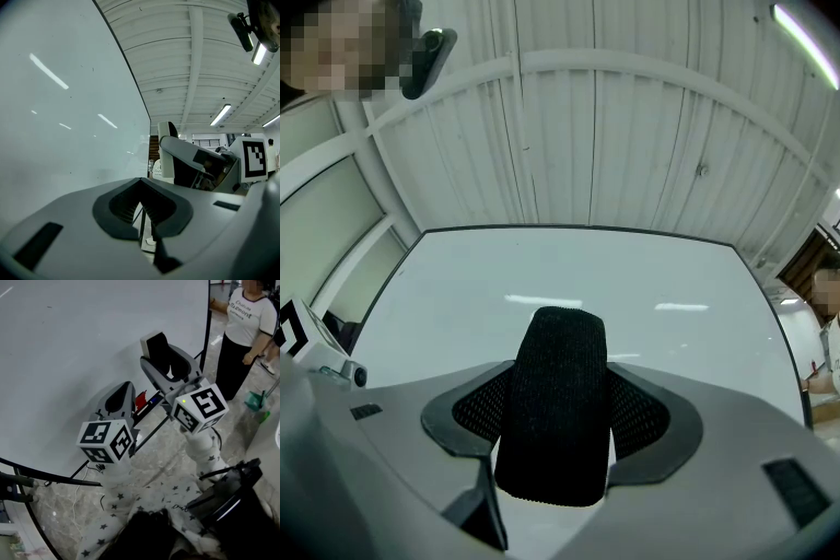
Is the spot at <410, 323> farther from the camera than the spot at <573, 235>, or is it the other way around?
the spot at <573, 235>
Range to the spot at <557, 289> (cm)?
31.6 centimetres
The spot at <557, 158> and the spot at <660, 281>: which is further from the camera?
the spot at <557, 158>
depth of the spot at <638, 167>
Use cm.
119.0 centimetres
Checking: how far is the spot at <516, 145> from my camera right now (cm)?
105.9 centimetres
